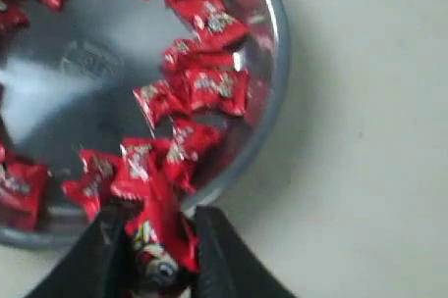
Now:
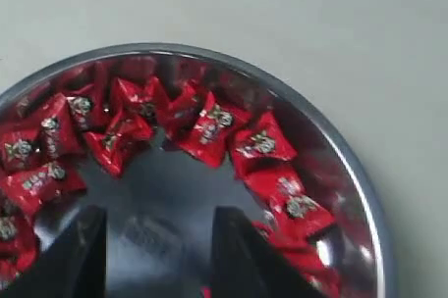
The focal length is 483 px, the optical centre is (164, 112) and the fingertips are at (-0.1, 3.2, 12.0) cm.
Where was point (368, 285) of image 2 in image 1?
[268, 76]
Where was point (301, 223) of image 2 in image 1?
[219, 35]
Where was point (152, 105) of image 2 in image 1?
out of view
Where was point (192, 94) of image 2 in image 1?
out of view
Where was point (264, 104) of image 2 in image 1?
out of view
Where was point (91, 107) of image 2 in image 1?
out of view
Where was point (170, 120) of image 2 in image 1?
out of view
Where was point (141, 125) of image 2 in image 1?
out of view
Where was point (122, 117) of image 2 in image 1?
out of view
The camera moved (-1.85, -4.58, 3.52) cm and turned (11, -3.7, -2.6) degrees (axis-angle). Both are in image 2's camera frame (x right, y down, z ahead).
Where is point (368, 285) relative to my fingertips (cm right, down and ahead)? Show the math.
In image 1: (268, 76)
Lens distortion: small
Corrected for the turn = (268, 76) rotated by (-11, 3.7, 2.6) degrees = (301, 175)
Parallax in y = 175 − 285 = -110 px
Pixels from centre = 175 − 112 = 63 px
Depth = (focal length × move down − pixels from centre × move ahead) / parallax = (483 × (-4.58) − 63 × 3.52) / (-110) = (-2212.14 − 221.76) / (-110) = -2433.9 / (-110) = 22.1 cm
Right of the camera = (x − centre x) × depth / focal length = (368 − 164) × 22.1 / 483 = 9.3 cm
Down from the camera = (y − centre y) × depth / focal length = (285 − 112) × 22.1 / 483 = 7.9 cm
Offset = (right, down, depth) − fingertips = (9.3, 7.9, 22.1) − (-0.1, 3.2, 12.0) = (9.4, 4.7, 10.1) cm
Between the fingers? no
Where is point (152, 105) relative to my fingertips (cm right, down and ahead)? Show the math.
In image 1: out of view, so can't triangulate
Depth by eye ≈ 29.9 cm
Right of the camera = (x − centre x) × depth / focal length = (152 − 164) × 29.9 / 483 = -0.7 cm
Down from the camera = (y − centre y) × depth / focal length = (105 − 112) × 29.9 / 483 = -0.4 cm
Offset = (right, down, depth) − fingertips = (-0.7, -0.4, 29.9) − (-0.1, 3.2, 12.0) = (-0.6, -3.6, 17.9) cm
Between the fingers? no
